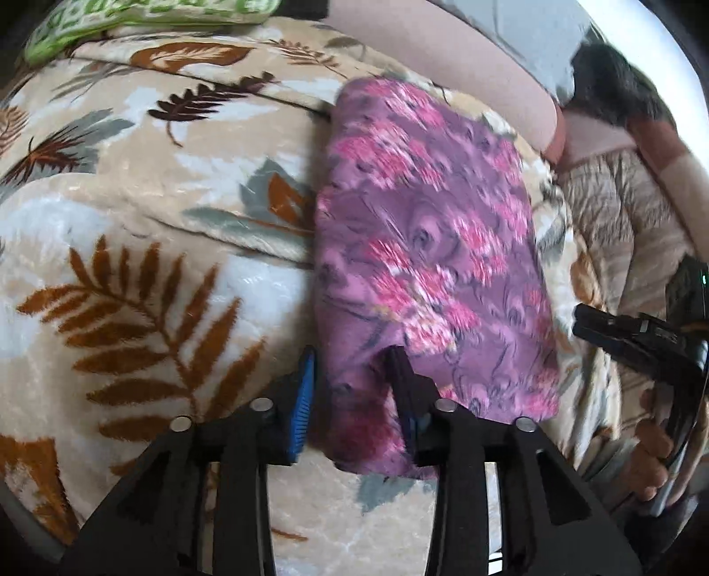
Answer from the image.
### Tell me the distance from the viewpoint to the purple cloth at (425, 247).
Roughly 0.154 m.

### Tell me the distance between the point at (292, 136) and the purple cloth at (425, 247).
Somewhere around 0.152 m.

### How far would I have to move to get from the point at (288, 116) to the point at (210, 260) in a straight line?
Roughly 0.171 m in a straight line.

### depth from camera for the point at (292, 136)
It's roughly 0.205 m from the lens.

